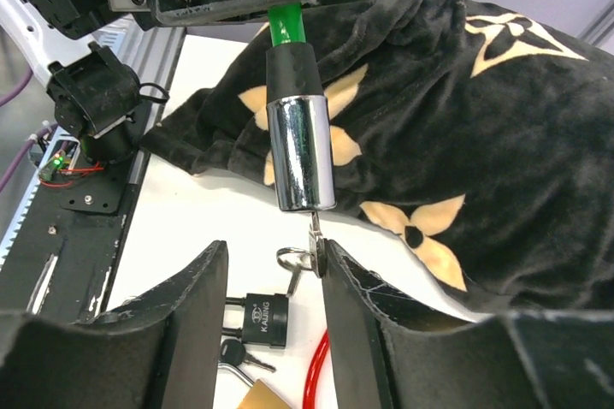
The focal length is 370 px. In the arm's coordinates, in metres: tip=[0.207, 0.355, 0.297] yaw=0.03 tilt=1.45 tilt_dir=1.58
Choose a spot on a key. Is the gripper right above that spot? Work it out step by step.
Key: pixel (236, 357)
Going straight down, the gripper lands at: (274, 246)
Offset right in the image ≈ 0.000 m
Offset up in the image ≈ 0.006 m (as if seen from straight overhead; perspective puts the point's pixel below the landing spot)
Image right, in the arm's axes = (cos(yaw), sin(yaw)) = (cos(0.03), sin(0.03)) = (1.000, 0.030)
Image up, in the arm's axes = (-sin(yaw), cos(yaw)) = (-0.030, 1.000)
Move = offset right × image right + offset up × image up = 0.000 × (1.000, 0.030) + 0.006 × (-0.030, 1.000) = (0.000, 0.006) m
Goal = tip + move = (0.207, 0.355) + (0.000, 0.006) = (0.207, 0.361) m
Distance to move = √(0.000² + 0.006²) = 0.006 m
Lined up (within 0.02 m)? 0.006 < 0.02, so yes
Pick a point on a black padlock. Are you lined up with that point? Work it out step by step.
Black padlock: pixel (263, 331)
Going straight down, the gripper lands at: (274, 246)
Offset right in the image ≈ 0.026 m (as if seen from straight overhead; perspective puts the point's pixel left of the landing spot)
Offset up in the image ≈ 0.028 m (as if seen from straight overhead; perspective puts the point's pixel below the landing spot)
Image right, in the arm's axes = (cos(yaw), sin(yaw)) = (cos(0.03), sin(0.03)) = (1.000, 0.030)
Image up, in the arm's axes = (-sin(yaw), cos(yaw)) = (-0.030, 1.000)
Move = offset right × image right + offset up × image up = 0.026 × (1.000, 0.030) + 0.028 × (-0.030, 1.000) = (0.025, 0.029) m
Goal = tip + move = (0.207, 0.355) + (0.025, 0.029) = (0.232, 0.384) m
Distance to move = √(0.025² + 0.029²) = 0.038 m
Lined up (within 0.02 m)? 0.038 ≥ 0.02, so no
